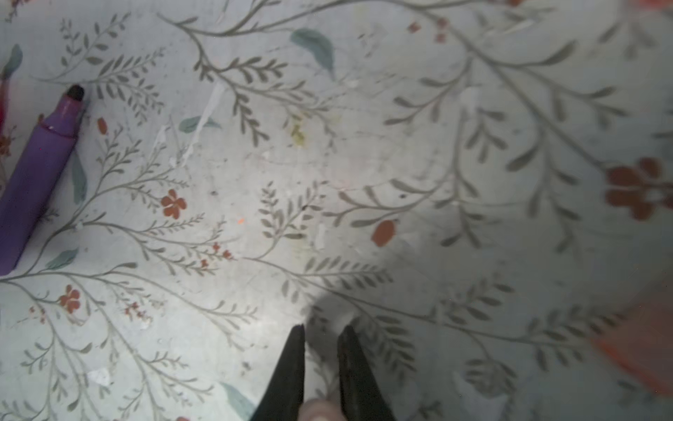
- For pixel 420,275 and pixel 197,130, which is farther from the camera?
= pixel 197,130
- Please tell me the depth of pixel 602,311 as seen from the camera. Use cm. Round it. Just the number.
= 8
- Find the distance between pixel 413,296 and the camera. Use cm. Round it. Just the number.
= 9
